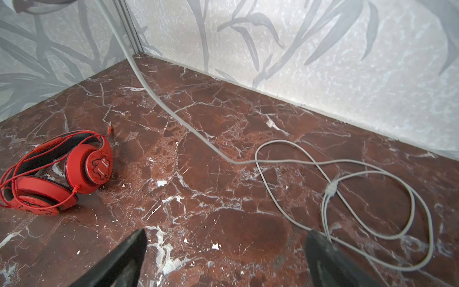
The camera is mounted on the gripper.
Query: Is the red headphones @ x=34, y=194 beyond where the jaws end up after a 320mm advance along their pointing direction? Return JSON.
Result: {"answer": false}
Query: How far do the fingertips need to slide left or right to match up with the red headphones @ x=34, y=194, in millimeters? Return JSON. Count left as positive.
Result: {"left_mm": 292}
